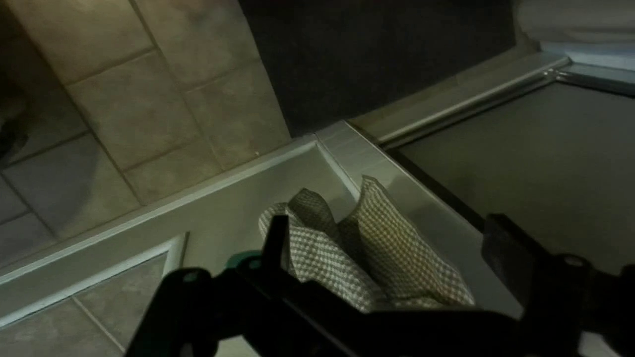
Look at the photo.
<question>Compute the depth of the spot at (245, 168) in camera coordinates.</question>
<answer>~1.27 metres.</answer>
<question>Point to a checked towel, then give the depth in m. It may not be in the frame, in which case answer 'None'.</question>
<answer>(392, 248), 0.48 metres</answer>
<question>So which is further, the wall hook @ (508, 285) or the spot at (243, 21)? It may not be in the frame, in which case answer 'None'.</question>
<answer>None</answer>
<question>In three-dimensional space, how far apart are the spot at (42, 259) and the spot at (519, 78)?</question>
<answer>~1.71 metres.</answer>
